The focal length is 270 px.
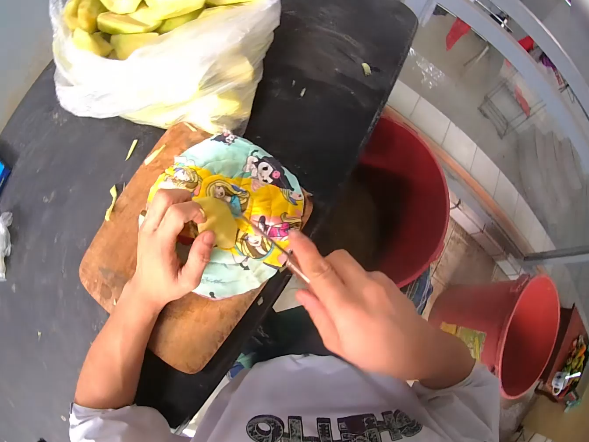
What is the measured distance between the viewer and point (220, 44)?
0.800 ft

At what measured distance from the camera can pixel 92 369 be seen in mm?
222

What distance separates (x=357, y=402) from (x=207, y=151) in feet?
1.249

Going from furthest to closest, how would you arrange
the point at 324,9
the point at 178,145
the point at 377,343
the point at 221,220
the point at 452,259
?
the point at 452,259
the point at 324,9
the point at 178,145
the point at 221,220
the point at 377,343

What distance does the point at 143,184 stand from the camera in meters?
0.325

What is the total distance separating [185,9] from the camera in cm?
25.7

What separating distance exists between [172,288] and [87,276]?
0.564ft

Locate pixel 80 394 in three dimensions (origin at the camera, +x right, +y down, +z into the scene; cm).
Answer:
(-26.0, 22.6, 20.4)

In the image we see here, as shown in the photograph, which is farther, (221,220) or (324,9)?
(324,9)

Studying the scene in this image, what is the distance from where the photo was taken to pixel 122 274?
0.995ft

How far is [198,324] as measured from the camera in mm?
302

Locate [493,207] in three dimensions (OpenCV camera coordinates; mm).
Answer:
(935, -60, 994)

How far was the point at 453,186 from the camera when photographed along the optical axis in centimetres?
105.7

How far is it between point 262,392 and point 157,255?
0.238 metres

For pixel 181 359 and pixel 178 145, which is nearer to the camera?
pixel 181 359

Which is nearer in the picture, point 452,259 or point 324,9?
point 324,9

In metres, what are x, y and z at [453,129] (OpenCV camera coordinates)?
(0.835, -0.458, 1.149)

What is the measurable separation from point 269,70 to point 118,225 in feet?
1.142

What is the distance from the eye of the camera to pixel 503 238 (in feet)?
3.415

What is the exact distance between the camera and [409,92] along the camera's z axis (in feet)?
3.942

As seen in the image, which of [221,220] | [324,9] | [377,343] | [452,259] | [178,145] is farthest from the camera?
[452,259]

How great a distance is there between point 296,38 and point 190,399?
638mm

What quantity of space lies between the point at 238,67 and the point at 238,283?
10.70 inches
